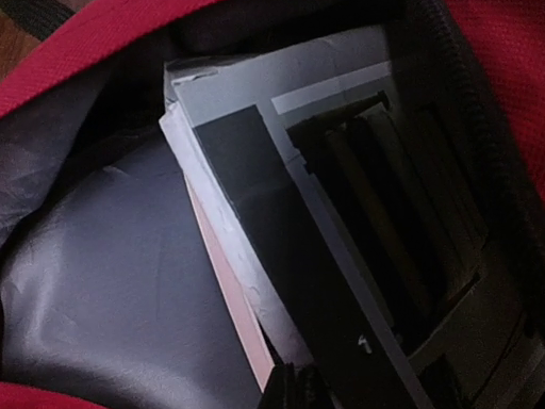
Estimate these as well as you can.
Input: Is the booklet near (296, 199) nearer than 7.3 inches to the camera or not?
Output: yes
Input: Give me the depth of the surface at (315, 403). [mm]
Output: Approximately 74 millimetres.
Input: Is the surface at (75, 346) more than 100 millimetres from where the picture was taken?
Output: yes
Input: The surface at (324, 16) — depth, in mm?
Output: 109 millimetres.
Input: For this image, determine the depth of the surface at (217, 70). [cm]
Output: 9.7 centimetres or so.
